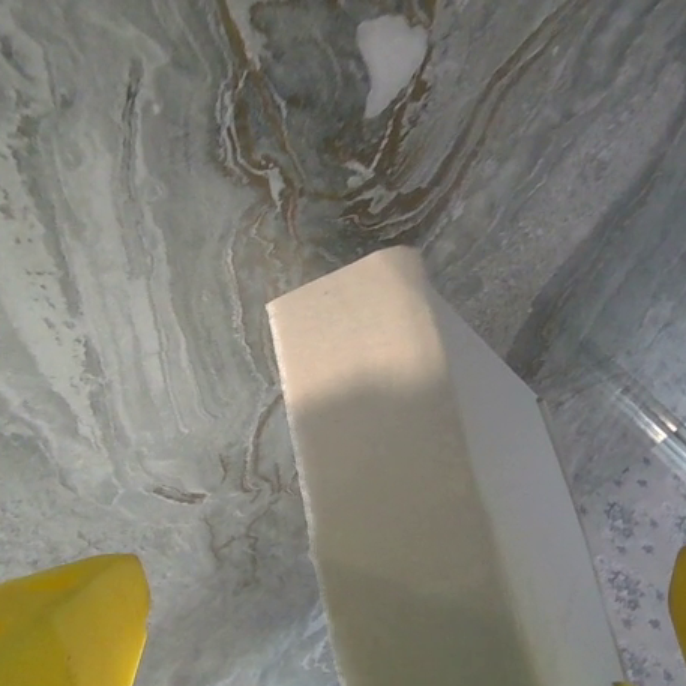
camera to the paper box at (434,497) distance pls
[metres] Answer in JSON.
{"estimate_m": 0.091}
Sideways and up-down adjustment to point the claw at the paper box at (434,497)? [metres] Answer in JSON. Use signs: + is right and down.
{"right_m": 0.005, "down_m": -0.013}
